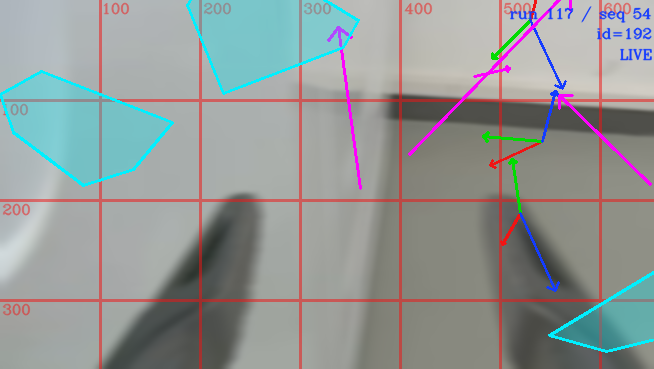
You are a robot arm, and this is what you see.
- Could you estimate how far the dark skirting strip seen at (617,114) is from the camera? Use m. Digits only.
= 0.802
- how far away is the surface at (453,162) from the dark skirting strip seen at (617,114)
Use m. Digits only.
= 0.254
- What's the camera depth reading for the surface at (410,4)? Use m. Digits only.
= 0.772
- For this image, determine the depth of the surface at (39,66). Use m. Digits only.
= 0.205
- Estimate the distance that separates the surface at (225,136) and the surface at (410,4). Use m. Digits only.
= 0.641
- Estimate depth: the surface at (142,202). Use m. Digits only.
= 0.220
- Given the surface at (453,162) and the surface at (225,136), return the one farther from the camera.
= surface at (453,162)
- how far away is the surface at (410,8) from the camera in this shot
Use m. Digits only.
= 0.776
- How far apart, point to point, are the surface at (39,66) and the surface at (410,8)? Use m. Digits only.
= 0.643
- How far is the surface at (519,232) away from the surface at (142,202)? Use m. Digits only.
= 0.160
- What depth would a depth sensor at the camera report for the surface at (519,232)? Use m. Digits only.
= 0.098
